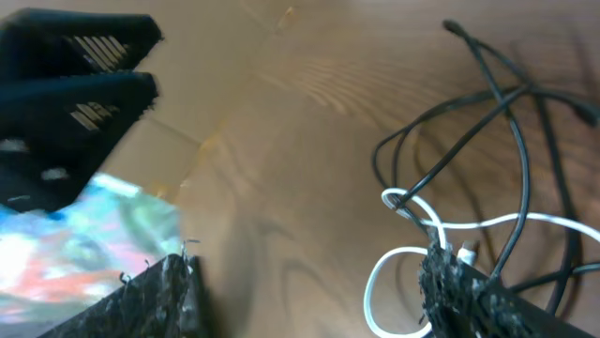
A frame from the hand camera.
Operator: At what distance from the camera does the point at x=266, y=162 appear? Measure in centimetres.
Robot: The depth is 56.4 cm.
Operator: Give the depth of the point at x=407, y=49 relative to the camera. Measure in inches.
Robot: Depth: 15.8 in.
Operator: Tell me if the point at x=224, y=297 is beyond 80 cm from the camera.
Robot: No
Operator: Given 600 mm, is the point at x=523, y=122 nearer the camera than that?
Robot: Yes
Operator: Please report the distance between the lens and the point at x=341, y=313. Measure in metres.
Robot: It's about 0.306 m away.
